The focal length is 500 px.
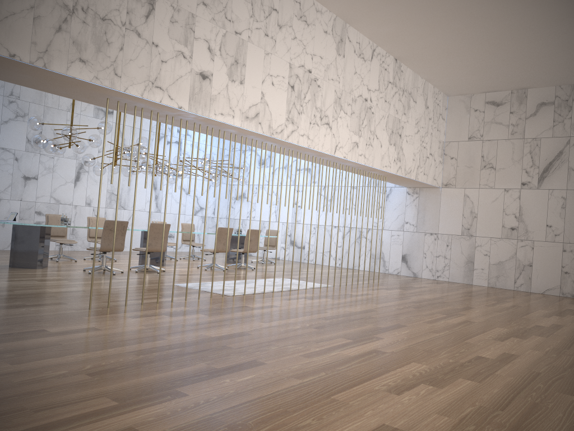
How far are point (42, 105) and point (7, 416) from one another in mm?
11923

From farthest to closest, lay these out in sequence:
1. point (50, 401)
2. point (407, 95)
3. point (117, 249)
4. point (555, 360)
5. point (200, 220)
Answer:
1. point (200, 220)
2. point (407, 95)
3. point (117, 249)
4. point (555, 360)
5. point (50, 401)

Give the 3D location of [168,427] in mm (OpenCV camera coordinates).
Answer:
(-638, 1143, 2677)

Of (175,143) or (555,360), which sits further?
(175,143)

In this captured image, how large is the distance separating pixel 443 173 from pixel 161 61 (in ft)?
31.1

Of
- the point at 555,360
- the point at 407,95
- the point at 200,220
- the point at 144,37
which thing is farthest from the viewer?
the point at 200,220

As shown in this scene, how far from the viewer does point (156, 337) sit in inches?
183

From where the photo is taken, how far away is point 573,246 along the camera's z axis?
1151 cm

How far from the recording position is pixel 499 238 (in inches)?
494

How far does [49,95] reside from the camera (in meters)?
13.0

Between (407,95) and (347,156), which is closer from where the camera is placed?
(347,156)

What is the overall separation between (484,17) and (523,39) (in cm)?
134

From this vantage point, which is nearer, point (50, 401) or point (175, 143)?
point (50, 401)

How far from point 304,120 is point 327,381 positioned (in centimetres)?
546

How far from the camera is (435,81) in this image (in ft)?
40.5

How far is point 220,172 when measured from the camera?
12274mm

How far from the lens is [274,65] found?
769 centimetres

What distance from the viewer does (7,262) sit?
9.76 metres

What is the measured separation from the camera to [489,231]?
12.7m

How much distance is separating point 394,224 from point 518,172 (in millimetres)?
3541

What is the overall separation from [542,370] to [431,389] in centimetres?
152

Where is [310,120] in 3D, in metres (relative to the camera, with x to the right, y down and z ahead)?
(0.41, -1.63, 8.52)

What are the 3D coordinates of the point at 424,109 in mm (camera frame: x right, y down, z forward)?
(3394, -2631, 12311)
